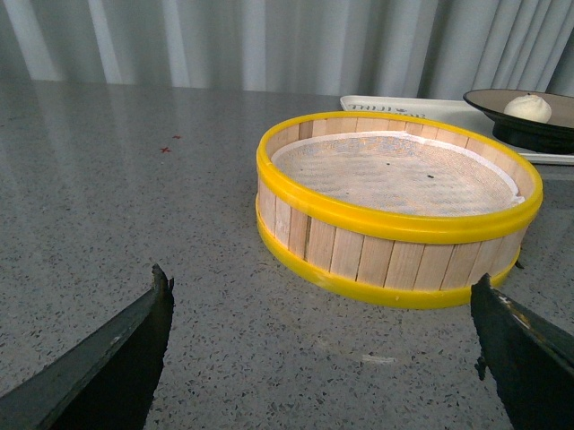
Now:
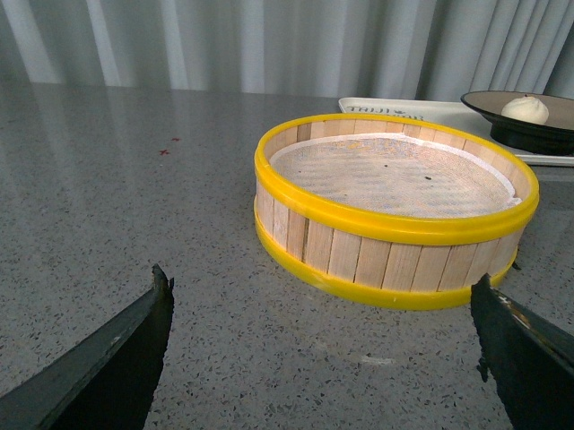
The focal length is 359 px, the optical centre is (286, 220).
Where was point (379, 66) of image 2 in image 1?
[381, 65]
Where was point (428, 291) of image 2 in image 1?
[430, 290]
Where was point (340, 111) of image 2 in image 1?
[341, 109]
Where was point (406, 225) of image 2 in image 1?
[409, 223]
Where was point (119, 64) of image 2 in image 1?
[120, 62]
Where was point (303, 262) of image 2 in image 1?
[305, 260]
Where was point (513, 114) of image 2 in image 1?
[516, 112]
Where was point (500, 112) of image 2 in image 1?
[503, 110]
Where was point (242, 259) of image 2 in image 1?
[244, 257]
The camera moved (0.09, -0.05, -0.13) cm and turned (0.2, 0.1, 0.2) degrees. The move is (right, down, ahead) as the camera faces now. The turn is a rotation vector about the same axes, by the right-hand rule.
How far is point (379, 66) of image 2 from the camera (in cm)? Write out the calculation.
Match in image 1: (381, 65)
Lens distortion: small
Corrected for the turn = (381, 65) rotated by (-0.2, -0.1, -0.2) degrees = (380, 66)
Parallax in x = 380 - 379 = 1 px, too small to triangulate
Estimated depth ≈ 72.6 cm
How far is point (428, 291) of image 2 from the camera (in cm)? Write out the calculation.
Match in image 1: (430, 290)
Lens distortion: small
Corrected for the turn = (430, 290) rotated by (-0.2, -0.1, -0.2) degrees = (430, 291)
Parallax in x = 430 - 428 = 2 px, too small to triangulate
Estimated depth ≈ 22.6 cm
